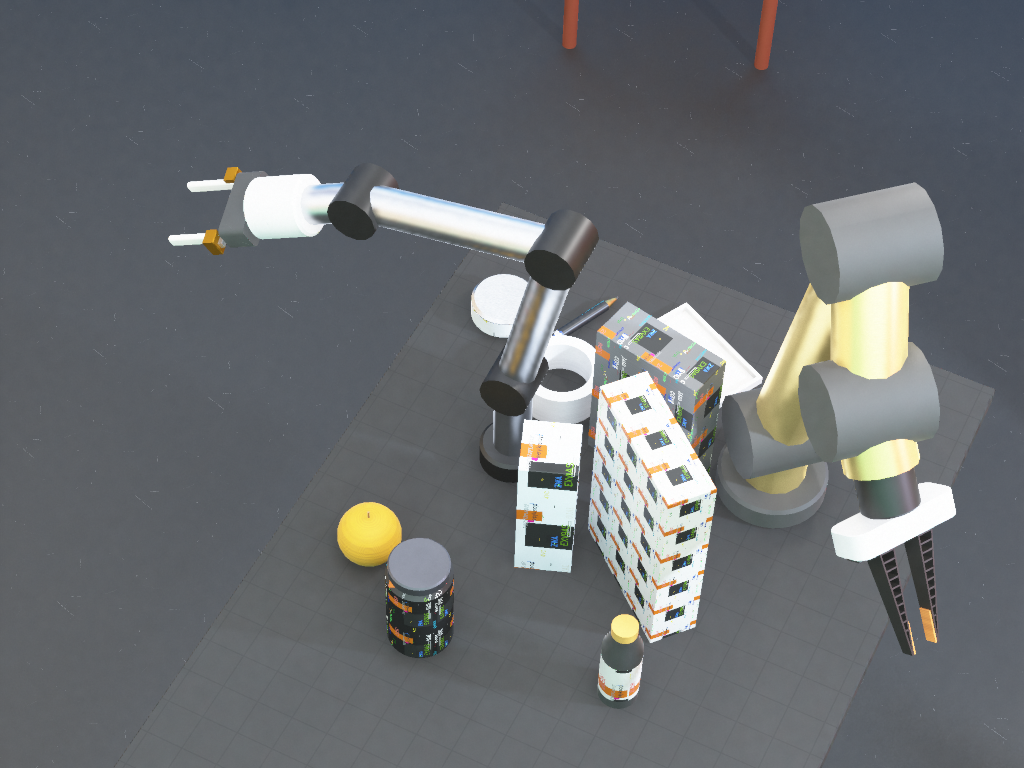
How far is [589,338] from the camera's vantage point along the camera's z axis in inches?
113.65

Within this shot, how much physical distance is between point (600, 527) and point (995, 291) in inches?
65.70

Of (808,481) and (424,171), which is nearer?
(808,481)

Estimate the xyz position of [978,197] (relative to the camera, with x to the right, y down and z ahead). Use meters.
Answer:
(0.874, -0.349, 4.238)

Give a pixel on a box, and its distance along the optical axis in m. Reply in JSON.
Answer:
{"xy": [650, 506], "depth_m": 2.448}

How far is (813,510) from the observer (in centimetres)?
270.9

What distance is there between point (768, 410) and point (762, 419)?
0.098 ft

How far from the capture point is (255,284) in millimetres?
4063

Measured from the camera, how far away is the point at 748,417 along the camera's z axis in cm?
260.3

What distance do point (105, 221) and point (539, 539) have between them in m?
1.79

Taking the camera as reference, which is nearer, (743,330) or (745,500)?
(745,500)

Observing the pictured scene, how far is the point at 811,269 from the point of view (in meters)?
2.27

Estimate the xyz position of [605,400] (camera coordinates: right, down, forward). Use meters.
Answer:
(0.103, 0.018, 2.485)

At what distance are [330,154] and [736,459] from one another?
1.79 metres

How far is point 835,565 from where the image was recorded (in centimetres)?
267.8

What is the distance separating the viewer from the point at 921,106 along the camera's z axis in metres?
4.38

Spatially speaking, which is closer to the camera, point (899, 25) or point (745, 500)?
point (745, 500)

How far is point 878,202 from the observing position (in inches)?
87.47

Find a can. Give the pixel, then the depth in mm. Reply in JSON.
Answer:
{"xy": [497, 303], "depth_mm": 2874}
